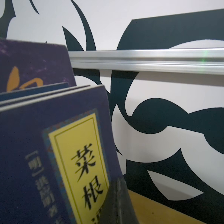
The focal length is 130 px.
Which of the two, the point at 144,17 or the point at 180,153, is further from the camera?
The point at 180,153.
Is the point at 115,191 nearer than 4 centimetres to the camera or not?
No.
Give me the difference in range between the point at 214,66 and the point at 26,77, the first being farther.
6.5 centimetres.
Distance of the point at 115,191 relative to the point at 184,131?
20.5 centimetres.
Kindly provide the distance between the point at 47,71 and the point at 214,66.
18.7 centimetres.
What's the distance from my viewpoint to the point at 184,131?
23.0 centimetres.
